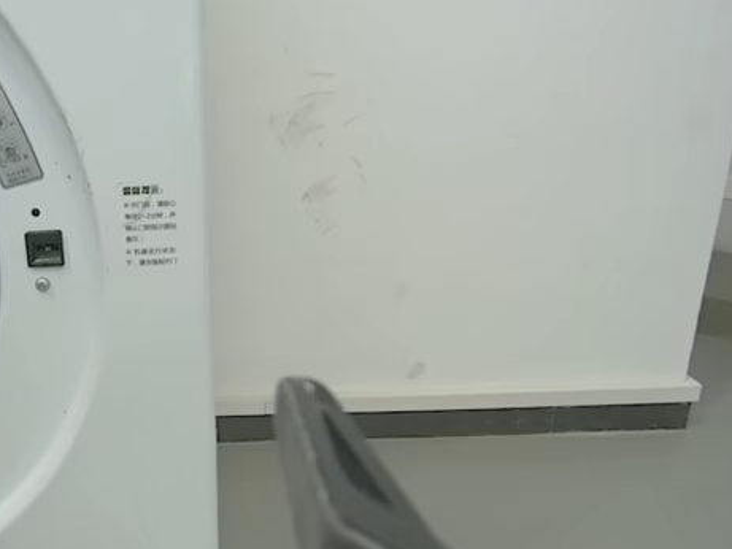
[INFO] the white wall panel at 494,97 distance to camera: 1.09 m
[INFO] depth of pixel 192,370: 0.46 m
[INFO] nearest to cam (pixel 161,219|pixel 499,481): pixel 161,219
